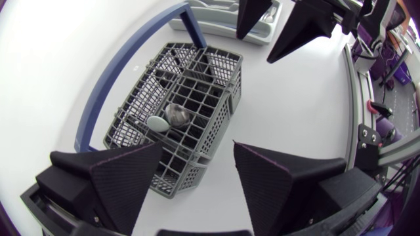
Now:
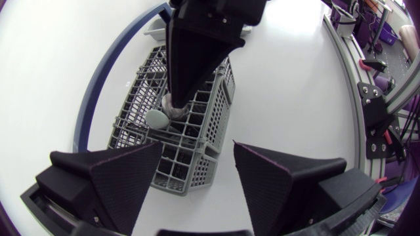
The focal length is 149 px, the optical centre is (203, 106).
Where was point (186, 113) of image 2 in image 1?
[186, 124]
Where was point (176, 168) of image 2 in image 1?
[168, 173]
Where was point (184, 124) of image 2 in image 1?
[183, 134]
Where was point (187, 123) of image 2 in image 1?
[186, 134]
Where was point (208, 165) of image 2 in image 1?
[197, 171]
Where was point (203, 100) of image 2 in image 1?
[205, 115]
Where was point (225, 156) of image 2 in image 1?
[216, 162]
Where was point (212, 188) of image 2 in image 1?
[197, 191]
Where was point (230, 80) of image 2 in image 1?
[236, 93]
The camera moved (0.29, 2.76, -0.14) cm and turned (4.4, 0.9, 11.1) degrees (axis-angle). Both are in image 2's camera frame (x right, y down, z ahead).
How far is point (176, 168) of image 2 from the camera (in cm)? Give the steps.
Same point in image 1: (168, 173)
Lens distortion: too large to triangulate
Estimated depth ≈ 15.6 cm
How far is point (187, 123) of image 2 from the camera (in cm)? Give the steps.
Same point in image 1: (186, 134)
Lens distortion: small
Corrected for the turn = (186, 134) rotated by (-4.4, -0.9, -11.1) degrees = (190, 149)
Shift in y = 149 - 123 = 26 px
Pixels from centre = 149 - 106 = 43 px
Depth = (focal length × move down - pixels from centre × move ahead) / shift = (149 × 2.76 - 43 × (-0.14)) / 26 = (411.24 - (-6.02)) / 26 = 417.26 / 26 = 16.0 cm
